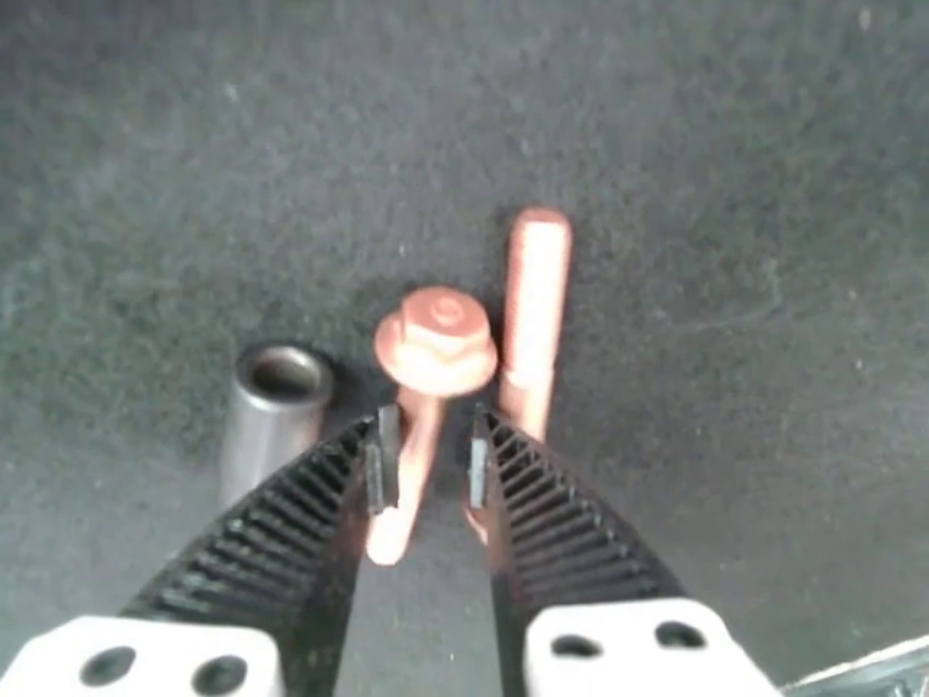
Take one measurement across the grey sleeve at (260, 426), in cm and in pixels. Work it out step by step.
Actual size ≈ 1.7 cm
Edges: (226, 421), (318, 435)
Size in the image = √((318 - 226)² + (435 - 421)²) = 93 px
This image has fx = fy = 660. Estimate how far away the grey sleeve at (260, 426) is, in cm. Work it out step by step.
Distance from the camera = focal length · actual size / size in the image = 660 · 1.7 / 93 = 12.1 cm
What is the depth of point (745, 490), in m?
0.15
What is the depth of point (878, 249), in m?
0.12
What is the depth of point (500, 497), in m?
0.11
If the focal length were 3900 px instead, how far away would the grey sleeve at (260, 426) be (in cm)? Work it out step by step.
Distance from the camera = focal length · actual size / size in the image = 3900 · 1.7 / 93 = 71.3 cm
